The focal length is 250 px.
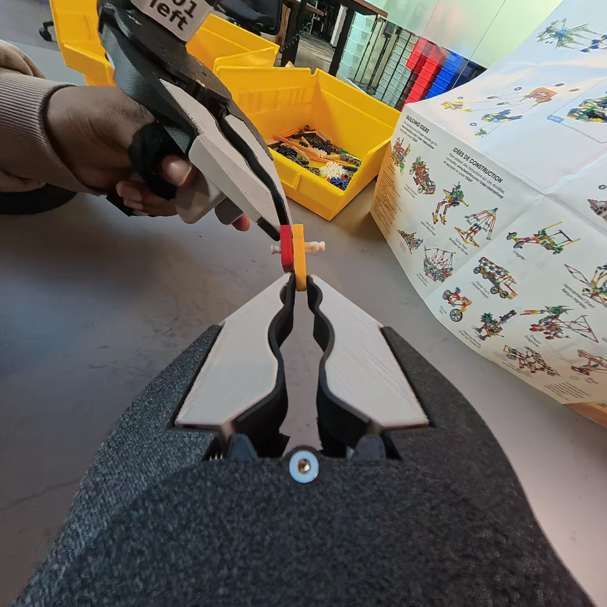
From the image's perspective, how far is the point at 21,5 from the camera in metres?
2.21

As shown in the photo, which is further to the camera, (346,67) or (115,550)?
(346,67)

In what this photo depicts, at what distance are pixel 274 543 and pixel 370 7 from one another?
3591 millimetres

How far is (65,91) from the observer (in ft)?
0.56

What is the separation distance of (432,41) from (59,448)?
5.51 metres

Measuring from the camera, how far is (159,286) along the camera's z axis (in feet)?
0.72

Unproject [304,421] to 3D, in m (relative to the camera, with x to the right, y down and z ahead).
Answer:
(0.001, 0.087, 0.188)

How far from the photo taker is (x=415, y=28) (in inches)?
145.94

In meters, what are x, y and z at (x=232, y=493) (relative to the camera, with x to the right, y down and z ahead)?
(-0.013, 0.036, 0.048)

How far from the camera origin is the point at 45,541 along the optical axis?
0.392 ft

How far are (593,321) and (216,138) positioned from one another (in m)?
0.32

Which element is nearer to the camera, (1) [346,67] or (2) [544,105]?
(2) [544,105]

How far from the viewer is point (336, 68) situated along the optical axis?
266.9 cm

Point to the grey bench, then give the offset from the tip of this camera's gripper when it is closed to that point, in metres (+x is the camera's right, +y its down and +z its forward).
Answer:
(98,295), offset (-0.160, 0.008, 0.046)

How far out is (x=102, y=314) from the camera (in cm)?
19.0

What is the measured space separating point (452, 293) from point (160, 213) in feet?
1.00

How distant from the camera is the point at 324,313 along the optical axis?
0.10 meters
